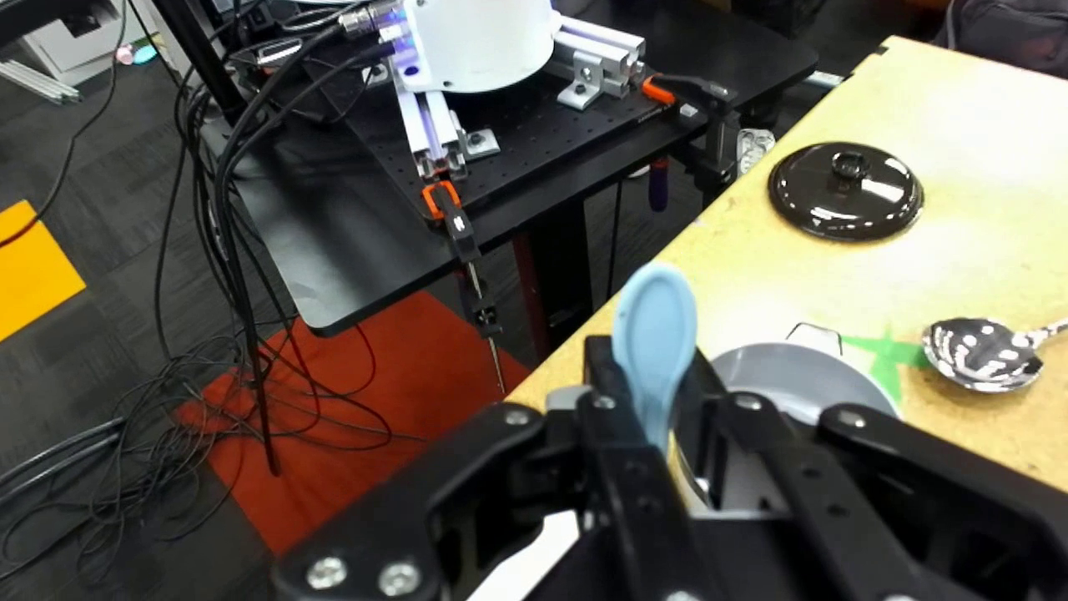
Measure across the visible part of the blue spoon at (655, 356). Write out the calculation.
True size ≈ 2.0 cm
Opposite edges: (612, 349), (690, 363)
Apparent size = √((690 - 612)² + (363 - 349)²) = 79 px
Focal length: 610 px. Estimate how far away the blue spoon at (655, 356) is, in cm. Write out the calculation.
Depth = focal length × true size / apparent size = 610 × 2.0 / 79 = 15.4 cm
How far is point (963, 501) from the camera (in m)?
0.100
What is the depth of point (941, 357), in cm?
39.6
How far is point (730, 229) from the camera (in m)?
0.521
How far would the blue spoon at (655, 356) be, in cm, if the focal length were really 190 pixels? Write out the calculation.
Depth = focal length × true size / apparent size = 190 × 2.0 / 79 = 4.8 cm
